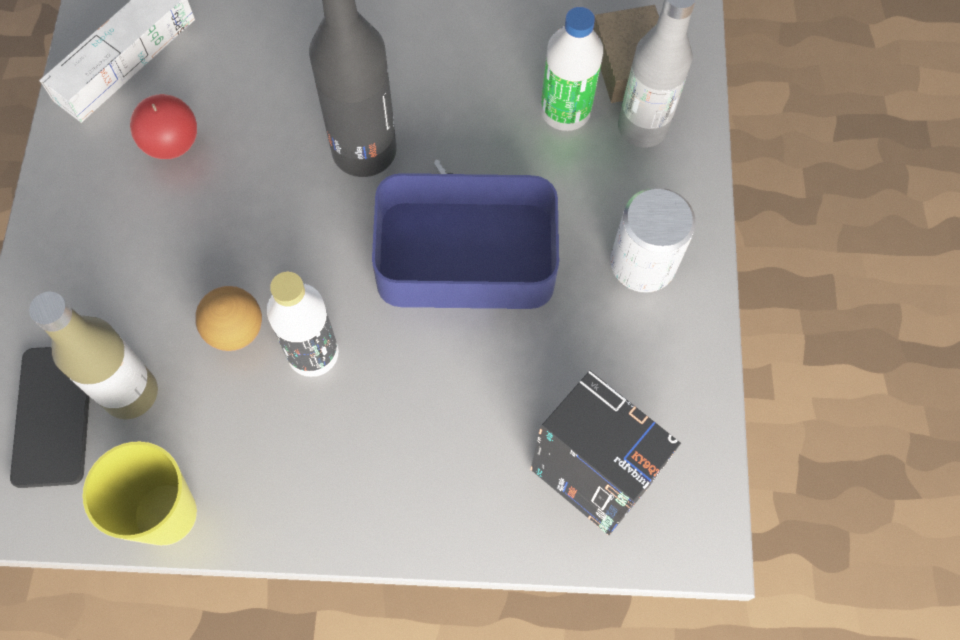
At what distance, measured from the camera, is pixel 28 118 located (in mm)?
1966

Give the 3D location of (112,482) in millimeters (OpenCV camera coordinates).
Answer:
(-349, 154, 984)

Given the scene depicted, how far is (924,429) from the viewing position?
5.779ft

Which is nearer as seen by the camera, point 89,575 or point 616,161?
point 616,161

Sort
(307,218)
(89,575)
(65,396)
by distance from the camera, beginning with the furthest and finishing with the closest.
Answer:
(89,575), (307,218), (65,396)

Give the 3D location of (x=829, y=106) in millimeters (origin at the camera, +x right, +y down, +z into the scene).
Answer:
(675, -412, 2001)

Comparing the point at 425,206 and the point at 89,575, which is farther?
the point at 89,575

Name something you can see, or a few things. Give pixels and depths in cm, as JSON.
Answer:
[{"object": "phone", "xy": [48, 425], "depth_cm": 106.9}]

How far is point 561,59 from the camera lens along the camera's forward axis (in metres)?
1.107

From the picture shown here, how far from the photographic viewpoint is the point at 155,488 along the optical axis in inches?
41.33

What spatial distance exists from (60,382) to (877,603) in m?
1.274

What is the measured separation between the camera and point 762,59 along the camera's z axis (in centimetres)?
203.9

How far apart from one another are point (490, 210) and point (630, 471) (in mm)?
394

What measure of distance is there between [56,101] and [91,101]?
0.045m

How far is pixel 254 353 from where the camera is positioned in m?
1.110

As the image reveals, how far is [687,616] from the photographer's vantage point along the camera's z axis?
5.385ft

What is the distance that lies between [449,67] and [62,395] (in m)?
0.578

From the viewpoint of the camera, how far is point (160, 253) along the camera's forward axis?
115.2 centimetres
